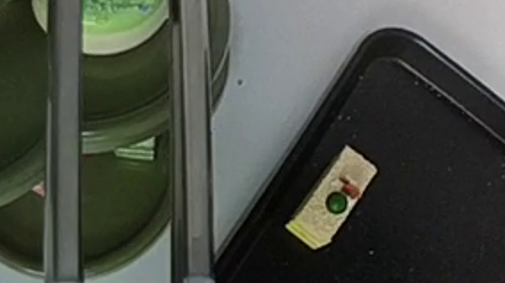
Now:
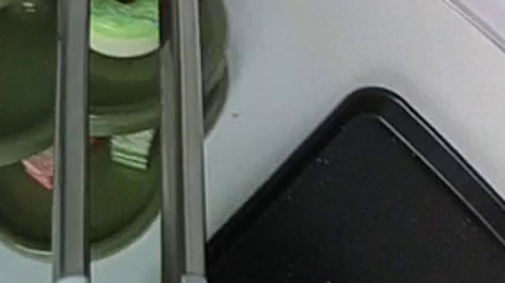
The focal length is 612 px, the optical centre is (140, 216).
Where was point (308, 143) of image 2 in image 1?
[328, 103]
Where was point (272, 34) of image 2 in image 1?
out of view
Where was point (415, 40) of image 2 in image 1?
out of view
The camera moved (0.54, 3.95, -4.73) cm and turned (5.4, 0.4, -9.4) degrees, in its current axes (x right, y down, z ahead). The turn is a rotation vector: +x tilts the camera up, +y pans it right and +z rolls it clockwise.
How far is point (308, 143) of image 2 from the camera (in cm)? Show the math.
In image 1: (328, 103)
Lens distortion: too large to triangulate
Depth ~ 46.4 cm
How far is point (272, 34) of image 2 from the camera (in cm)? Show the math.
In image 1: out of view, so can't triangulate
Depth ~ 51.4 cm
